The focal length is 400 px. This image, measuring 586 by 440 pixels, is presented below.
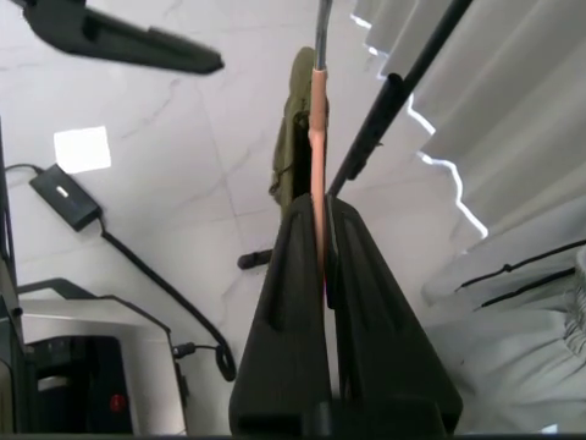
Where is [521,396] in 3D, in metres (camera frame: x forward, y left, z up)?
(0.339, -0.195, -0.151)

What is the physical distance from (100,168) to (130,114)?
235mm

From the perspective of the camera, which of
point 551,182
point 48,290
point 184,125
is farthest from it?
point 184,125

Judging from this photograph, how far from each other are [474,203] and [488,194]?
7.8 cm

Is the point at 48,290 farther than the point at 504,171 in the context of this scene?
No

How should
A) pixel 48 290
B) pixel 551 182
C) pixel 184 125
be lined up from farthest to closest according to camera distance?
pixel 184 125, pixel 551 182, pixel 48 290

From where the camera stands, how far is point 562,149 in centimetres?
104.9

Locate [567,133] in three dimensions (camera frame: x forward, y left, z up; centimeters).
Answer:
(102.1, -70.1, 22.0)

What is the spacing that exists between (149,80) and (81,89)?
0.236 meters

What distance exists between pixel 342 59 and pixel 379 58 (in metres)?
0.170

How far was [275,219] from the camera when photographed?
132.2 centimetres

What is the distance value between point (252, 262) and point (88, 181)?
0.574m

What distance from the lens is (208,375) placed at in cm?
107.7

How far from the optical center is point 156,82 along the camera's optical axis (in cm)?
145.2

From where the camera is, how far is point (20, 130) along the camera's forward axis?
124.8 cm

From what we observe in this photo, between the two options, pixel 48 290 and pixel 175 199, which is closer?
pixel 48 290

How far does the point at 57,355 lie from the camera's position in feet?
2.689

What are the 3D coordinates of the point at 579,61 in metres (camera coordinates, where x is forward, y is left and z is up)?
(0.956, -0.686, 0.379)

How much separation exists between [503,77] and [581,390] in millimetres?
1054

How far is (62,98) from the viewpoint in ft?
4.370

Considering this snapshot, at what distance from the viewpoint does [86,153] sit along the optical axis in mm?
1269

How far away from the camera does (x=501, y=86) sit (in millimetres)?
1154

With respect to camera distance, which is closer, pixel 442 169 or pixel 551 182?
pixel 551 182
